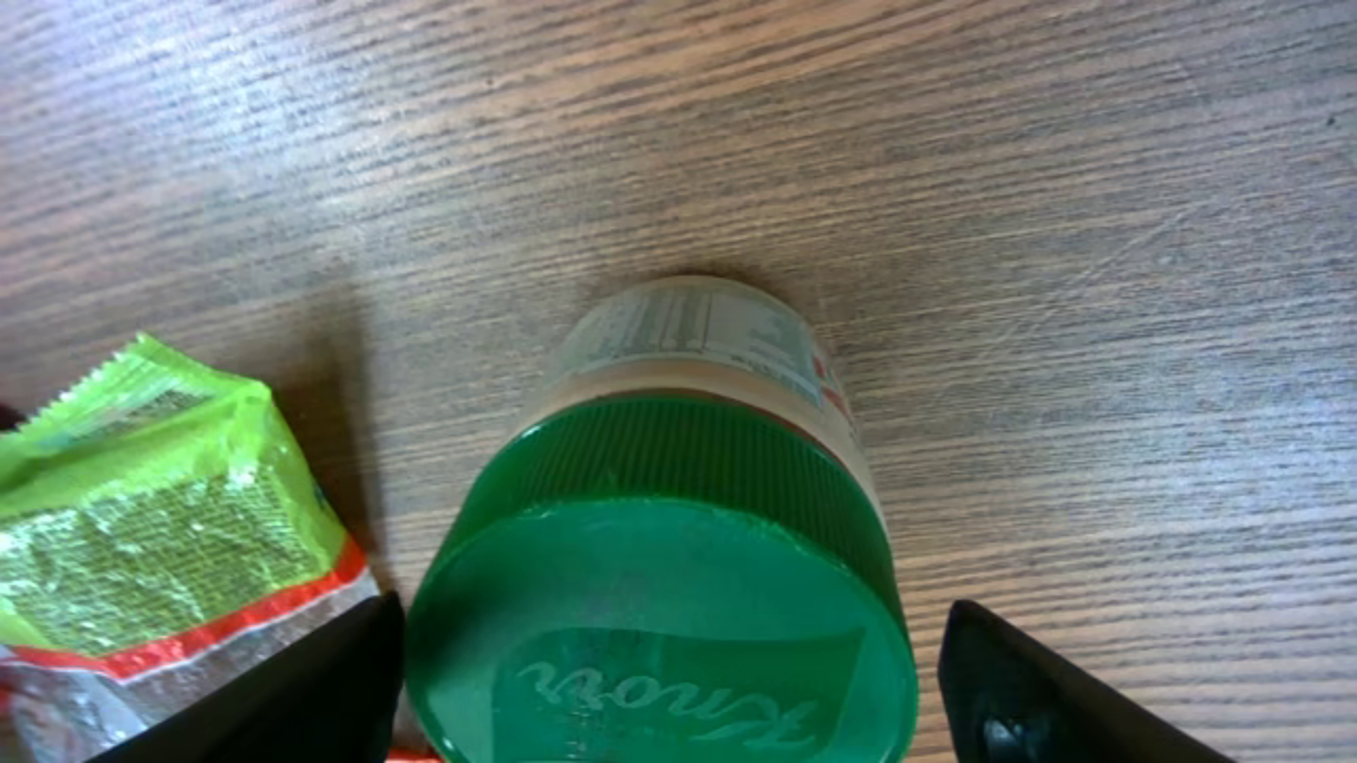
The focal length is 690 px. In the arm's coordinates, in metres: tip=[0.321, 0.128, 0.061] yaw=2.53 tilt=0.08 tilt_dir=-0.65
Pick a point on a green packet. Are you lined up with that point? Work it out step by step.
Green packet: at (181, 558)
Going straight down, the gripper lands at: (670, 632)
Error right in the picture ≈ -0.117 m
Error up in the picture ≈ -0.032 m, after correcting for the viewing angle (in raw pixels, the point is above the landing spot)
Picture right, in the arm's axes = (cos(yaw), sin(yaw)) = (cos(2.53), sin(2.53)) = (-0.819, 0.574)
Picture up, in the arm's axes = (-sin(yaw), cos(yaw)) = (-0.574, -0.819)
Move = error right × picture right + error up × picture up = -0.117 × (-0.819, 0.574) + (-0.032) × (-0.574, -0.819) = (0.114, -0.041) m
Goal = tip + move = (0.321, 0.128) + (0.114, -0.041) = (0.435, 0.087) m
Distance to move = √(0.114² + (-0.041)²) = 0.121 m
Lined up (within 0.02 m)? 0.121 ≥ 0.02, so no
